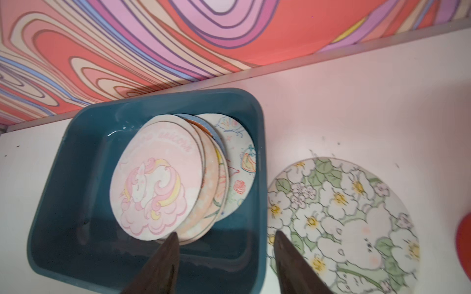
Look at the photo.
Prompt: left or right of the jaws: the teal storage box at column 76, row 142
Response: Left.

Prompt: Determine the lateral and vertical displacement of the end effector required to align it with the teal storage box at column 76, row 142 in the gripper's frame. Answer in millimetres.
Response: Move 283 millimetres left and 42 millimetres down.

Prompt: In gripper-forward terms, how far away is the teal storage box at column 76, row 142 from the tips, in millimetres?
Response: 212 millimetres more.

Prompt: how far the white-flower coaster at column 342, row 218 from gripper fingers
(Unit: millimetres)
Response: That's about 201 millimetres.

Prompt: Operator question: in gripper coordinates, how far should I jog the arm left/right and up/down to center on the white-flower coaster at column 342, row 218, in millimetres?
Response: It's 151 millimetres right and 91 millimetres down.

